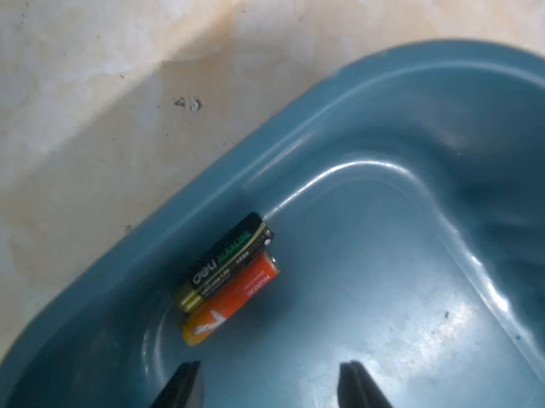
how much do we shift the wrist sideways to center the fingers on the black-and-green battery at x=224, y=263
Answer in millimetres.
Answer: 20 millimetres left
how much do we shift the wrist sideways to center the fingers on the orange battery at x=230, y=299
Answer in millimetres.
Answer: 18 millimetres left
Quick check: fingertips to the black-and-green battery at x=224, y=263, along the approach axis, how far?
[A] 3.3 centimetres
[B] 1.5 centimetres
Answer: [A]
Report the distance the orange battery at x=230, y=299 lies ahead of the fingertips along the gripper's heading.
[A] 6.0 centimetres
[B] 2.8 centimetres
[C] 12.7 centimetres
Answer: [B]
